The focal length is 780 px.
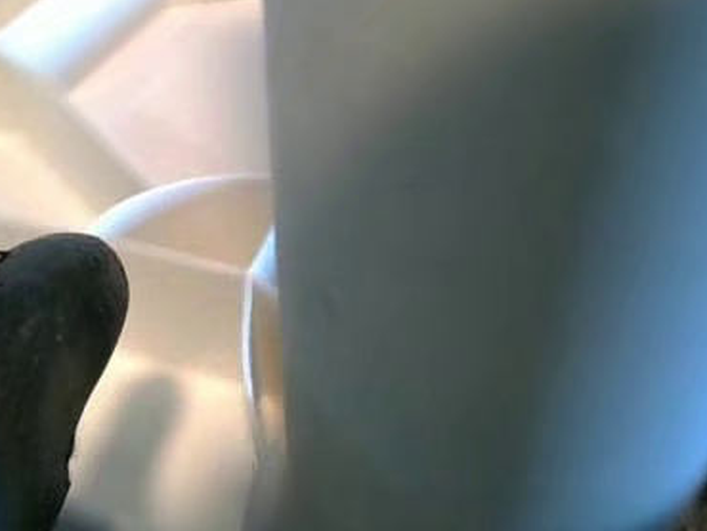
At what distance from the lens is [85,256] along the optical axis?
0.09 meters

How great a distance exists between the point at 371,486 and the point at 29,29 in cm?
21.0

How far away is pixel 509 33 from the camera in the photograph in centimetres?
4.6

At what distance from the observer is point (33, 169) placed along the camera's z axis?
0.598ft

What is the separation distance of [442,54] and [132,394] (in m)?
0.10

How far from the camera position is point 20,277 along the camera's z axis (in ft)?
0.26

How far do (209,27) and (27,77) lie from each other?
0.08 metres

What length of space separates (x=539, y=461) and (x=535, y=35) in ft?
0.10

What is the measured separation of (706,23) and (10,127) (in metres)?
0.18

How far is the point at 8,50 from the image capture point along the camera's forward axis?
20.2 centimetres

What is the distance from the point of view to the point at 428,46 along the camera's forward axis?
49 millimetres

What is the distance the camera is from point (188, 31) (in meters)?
0.26

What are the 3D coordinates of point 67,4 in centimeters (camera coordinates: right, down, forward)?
(-9.5, -8.6, 24.2)

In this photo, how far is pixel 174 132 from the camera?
0.21 meters

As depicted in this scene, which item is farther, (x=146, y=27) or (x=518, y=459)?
(x=146, y=27)

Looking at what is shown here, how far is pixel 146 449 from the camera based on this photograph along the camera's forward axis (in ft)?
0.40

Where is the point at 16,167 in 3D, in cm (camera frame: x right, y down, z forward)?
(-8.4, -2.4, 18.3)

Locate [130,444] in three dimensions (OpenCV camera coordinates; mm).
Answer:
(-35, 28, 122)

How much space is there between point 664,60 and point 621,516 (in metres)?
0.04

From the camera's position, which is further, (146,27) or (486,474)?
(146,27)
